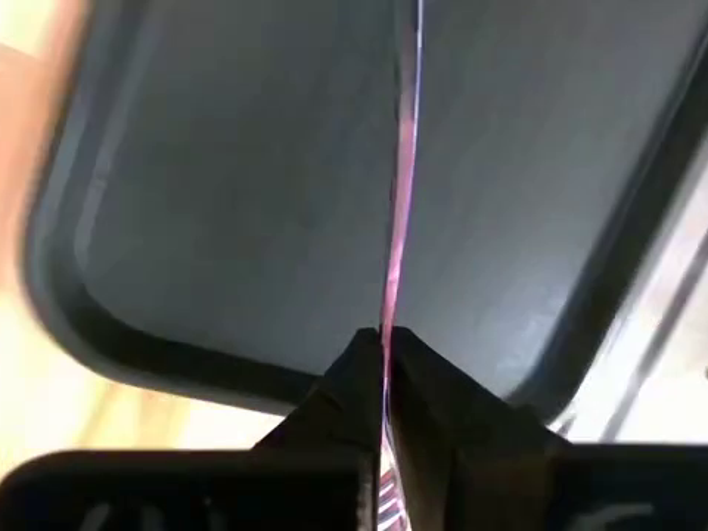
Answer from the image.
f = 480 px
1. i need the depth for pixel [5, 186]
approximately 21.7 cm
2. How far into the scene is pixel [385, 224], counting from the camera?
approximately 28.2 cm
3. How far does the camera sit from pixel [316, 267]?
approximately 27.5 cm
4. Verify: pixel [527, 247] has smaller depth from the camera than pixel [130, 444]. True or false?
false
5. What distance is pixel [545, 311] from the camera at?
approximately 33.5 cm
